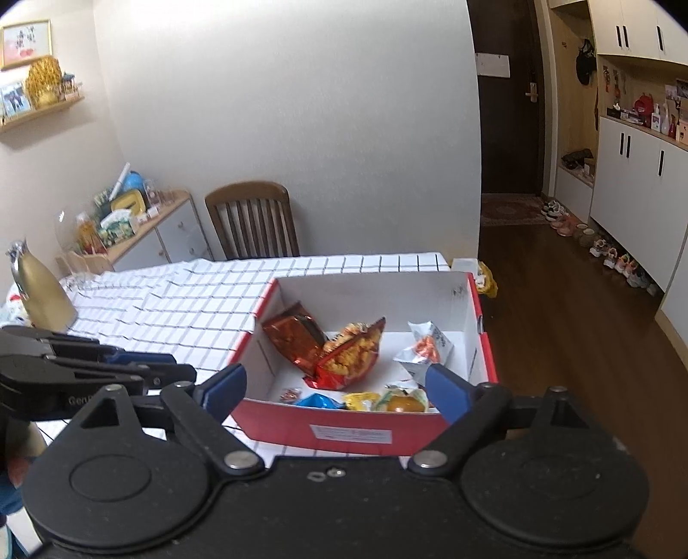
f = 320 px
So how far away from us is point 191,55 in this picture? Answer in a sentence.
That's 0.941 meters.
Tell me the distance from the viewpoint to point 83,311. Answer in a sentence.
That's 0.695 meters.
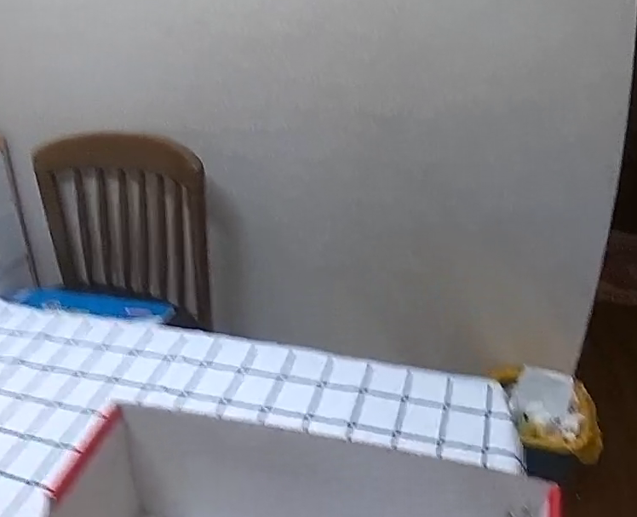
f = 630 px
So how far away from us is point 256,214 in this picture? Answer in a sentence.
That's 1.286 meters.
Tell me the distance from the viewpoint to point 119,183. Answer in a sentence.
That's 1.283 meters.
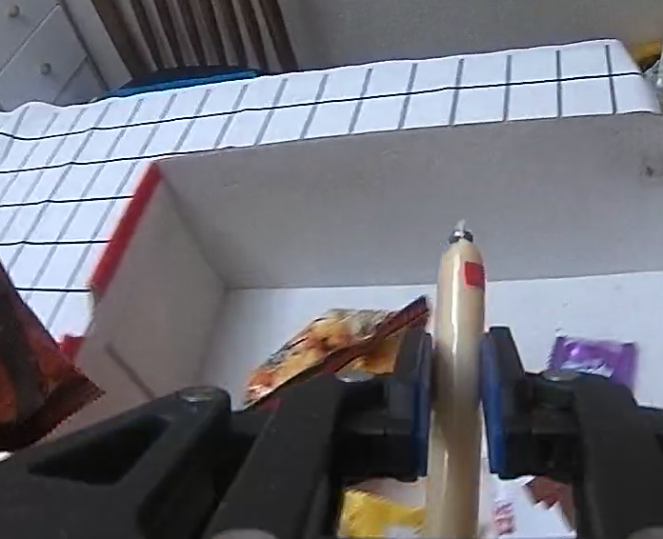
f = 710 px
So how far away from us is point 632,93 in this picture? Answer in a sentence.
That's 0.441 meters.
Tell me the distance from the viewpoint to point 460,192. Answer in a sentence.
That's 0.336 meters.
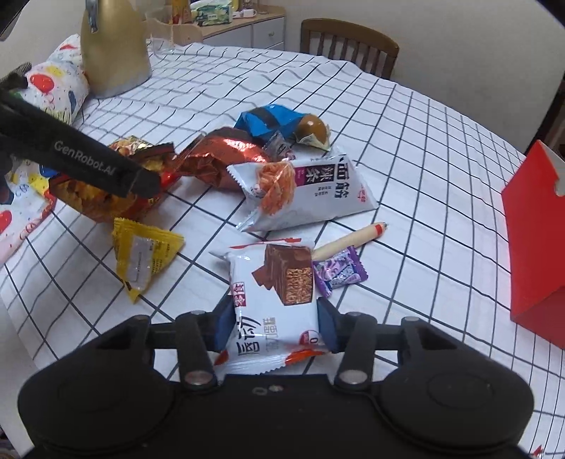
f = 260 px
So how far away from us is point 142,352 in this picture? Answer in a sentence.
That's 0.063 meters.
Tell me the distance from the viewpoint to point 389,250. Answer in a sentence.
That's 0.212 meters.
